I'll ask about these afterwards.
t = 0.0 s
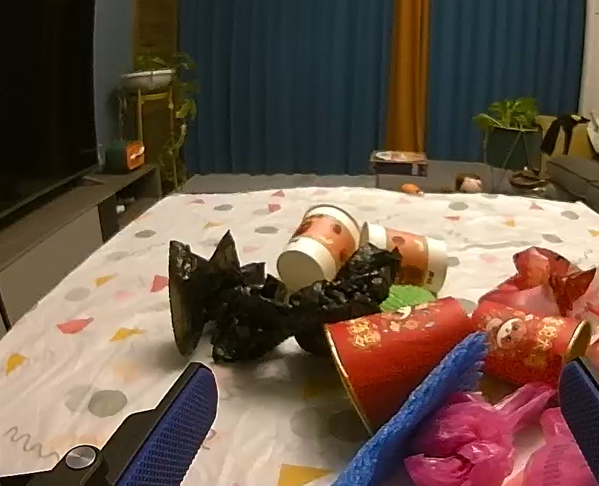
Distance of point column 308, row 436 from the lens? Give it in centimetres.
Roughly 27.4 cm from the viewpoint.
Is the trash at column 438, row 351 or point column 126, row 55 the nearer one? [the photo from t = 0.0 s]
The closer one is the trash at column 438, row 351.
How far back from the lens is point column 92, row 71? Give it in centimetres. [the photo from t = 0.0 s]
It's roughly 189.4 cm from the lens.
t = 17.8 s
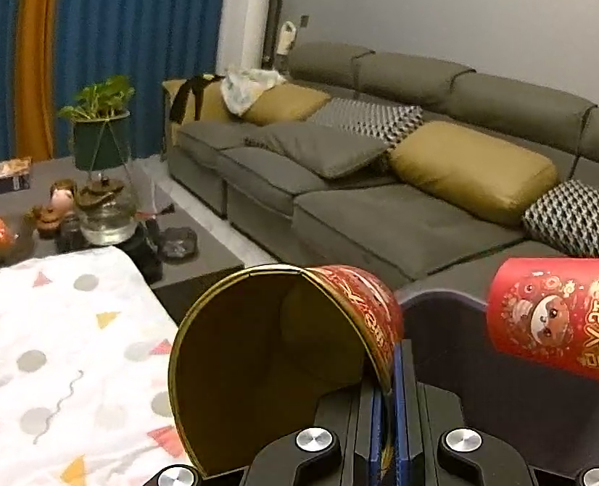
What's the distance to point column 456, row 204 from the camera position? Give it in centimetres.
159.7 cm.
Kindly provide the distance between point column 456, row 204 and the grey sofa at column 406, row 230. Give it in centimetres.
I get 36.1 cm.
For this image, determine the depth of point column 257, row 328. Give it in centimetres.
Depth: 14.9 cm.
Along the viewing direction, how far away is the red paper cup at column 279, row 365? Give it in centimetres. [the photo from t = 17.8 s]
That's 15.6 cm.
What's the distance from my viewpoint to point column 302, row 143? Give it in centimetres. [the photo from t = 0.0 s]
351.7 cm, roughly.
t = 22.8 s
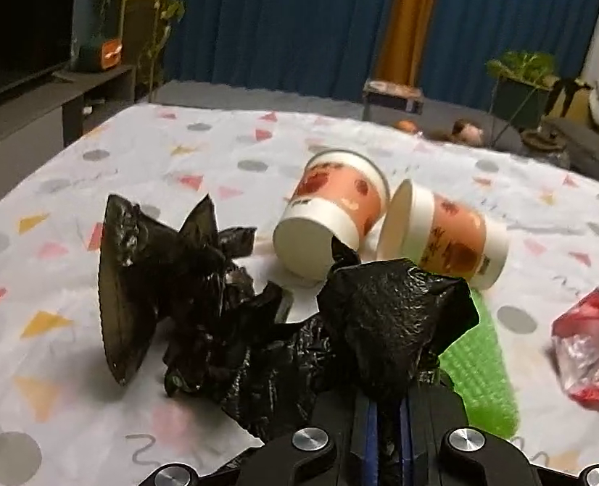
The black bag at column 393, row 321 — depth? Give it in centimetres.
10.0 cm or so.
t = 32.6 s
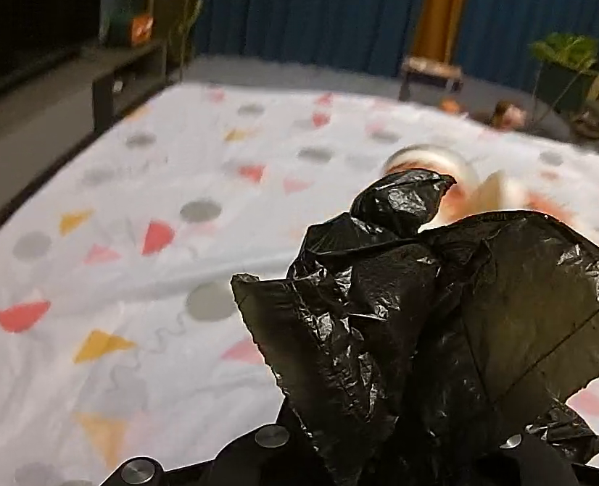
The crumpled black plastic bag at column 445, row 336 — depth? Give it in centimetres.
Close to 7.3 cm.
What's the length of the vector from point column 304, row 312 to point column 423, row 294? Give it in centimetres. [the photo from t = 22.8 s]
Straight line: 18.1 cm.
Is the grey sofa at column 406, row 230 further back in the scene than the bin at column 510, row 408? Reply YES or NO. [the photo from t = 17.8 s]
YES
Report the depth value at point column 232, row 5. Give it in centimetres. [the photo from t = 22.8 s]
Roughly 297.8 cm.
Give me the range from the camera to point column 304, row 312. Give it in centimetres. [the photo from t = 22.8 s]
Somewhere near 28.3 cm.
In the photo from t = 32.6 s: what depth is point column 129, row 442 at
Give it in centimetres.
It's roughly 18.3 cm from the lens.
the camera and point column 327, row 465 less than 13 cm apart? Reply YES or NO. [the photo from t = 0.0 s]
NO
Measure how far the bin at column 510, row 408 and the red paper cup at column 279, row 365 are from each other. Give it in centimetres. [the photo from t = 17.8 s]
They're about 31.3 cm apart.
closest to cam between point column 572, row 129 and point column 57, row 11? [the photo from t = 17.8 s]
point column 572, row 129
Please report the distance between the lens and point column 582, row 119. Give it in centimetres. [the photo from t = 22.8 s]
It's roughly 232.3 cm from the lens.
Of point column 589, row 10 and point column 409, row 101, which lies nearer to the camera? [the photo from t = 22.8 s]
Closer: point column 409, row 101
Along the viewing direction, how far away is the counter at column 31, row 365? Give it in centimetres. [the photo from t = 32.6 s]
About 20.9 cm.
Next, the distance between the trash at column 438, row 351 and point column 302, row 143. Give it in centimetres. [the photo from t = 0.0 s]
They're about 337.7 cm apart.
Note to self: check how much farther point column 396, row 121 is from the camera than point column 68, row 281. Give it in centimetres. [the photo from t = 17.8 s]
I'd say 140.2 cm.
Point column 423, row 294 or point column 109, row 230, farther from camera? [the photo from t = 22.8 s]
My answer is point column 109, row 230.
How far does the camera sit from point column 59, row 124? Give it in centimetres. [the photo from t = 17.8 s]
That's 280.3 cm.
